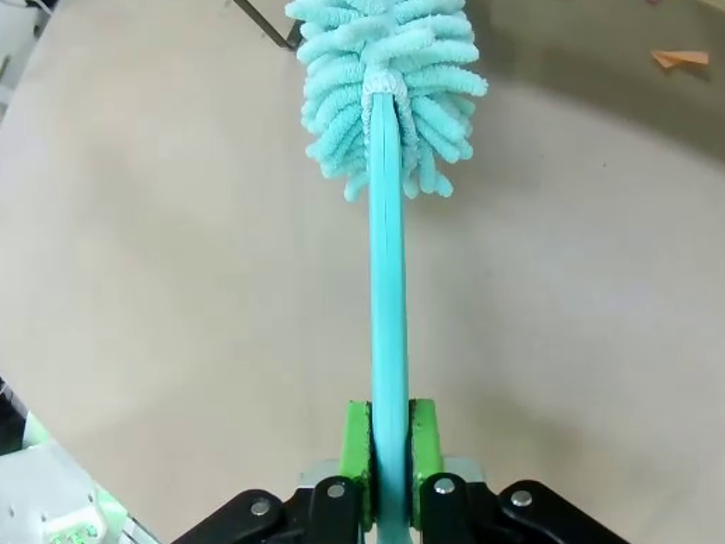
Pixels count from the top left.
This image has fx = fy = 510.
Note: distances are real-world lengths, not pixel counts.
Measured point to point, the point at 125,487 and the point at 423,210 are 32.6cm apart.
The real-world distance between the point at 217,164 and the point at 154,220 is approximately 7.2cm.
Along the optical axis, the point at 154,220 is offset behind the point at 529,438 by 11.4cm.
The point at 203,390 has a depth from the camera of 34.6cm.
